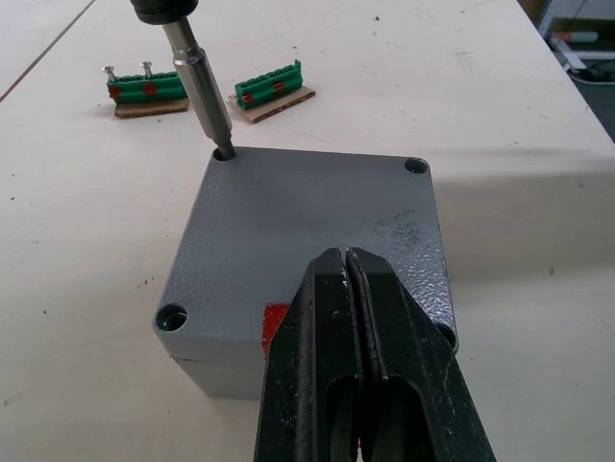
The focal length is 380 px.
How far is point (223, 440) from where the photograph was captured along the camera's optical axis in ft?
0.424

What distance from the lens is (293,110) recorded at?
0.244m

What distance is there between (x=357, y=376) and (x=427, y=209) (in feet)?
0.251

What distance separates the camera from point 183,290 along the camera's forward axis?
101mm

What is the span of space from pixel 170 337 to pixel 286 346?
0.043m

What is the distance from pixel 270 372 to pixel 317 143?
178 mm

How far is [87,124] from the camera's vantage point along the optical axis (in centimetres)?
23.1

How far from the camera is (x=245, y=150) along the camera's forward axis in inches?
5.29

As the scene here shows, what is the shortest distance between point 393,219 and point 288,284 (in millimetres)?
41

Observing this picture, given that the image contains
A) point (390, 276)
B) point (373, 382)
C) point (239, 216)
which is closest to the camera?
point (373, 382)

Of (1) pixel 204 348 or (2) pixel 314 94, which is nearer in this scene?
(1) pixel 204 348

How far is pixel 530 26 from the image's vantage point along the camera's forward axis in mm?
329

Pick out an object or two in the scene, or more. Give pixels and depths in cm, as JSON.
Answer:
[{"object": "lid", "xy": [307, 242], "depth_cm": 11.2}]

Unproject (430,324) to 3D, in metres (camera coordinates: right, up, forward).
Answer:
(0.023, -0.018, 0.070)

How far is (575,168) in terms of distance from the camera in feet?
0.734

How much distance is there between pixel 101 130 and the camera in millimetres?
228

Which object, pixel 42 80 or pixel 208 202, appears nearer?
pixel 208 202

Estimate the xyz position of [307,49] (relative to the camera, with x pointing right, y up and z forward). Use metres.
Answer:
(0.000, 0.139, 0.292)
